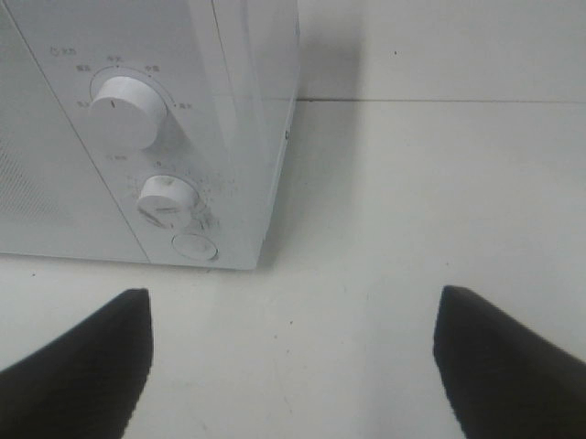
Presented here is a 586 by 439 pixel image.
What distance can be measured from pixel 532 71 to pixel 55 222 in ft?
1.753

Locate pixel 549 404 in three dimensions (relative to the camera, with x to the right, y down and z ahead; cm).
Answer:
(4.1, 3.2, 7.4)

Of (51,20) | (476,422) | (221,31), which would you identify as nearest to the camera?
(476,422)

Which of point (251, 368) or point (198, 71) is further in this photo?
point (251, 368)

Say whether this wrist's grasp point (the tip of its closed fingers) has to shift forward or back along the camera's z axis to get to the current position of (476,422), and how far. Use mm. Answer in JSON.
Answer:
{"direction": "back", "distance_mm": 21}

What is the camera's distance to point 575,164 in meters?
0.447

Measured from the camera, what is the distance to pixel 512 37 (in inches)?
23.61

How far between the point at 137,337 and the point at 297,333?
0.843 ft

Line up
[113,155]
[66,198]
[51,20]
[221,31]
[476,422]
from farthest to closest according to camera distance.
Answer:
[66,198] > [113,155] > [221,31] > [51,20] > [476,422]

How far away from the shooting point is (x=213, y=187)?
0.991 ft

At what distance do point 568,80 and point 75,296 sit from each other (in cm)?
56.7

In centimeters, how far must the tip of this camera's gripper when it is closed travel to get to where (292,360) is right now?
23.6

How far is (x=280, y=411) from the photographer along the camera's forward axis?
0.317 m

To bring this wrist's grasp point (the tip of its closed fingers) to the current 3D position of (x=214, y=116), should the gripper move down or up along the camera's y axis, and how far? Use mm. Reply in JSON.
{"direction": "up", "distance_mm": 79}

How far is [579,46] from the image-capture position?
0.576 meters

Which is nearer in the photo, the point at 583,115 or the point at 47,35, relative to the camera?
the point at 47,35

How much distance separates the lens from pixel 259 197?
0.365m

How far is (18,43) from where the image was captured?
23.7 centimetres

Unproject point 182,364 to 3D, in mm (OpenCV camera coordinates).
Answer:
(-83, 122, 346)

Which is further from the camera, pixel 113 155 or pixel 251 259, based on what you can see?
pixel 251 259

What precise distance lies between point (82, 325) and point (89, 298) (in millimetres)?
330

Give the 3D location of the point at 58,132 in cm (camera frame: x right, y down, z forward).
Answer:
(-14.4, -4.3, 28.3)

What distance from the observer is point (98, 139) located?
282 millimetres

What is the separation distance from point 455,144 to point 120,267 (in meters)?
0.350

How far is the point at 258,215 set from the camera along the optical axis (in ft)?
1.195

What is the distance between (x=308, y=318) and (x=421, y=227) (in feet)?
0.441

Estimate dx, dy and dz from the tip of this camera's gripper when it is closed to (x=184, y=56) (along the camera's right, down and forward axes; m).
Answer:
(-0.055, -0.104, 0.110)
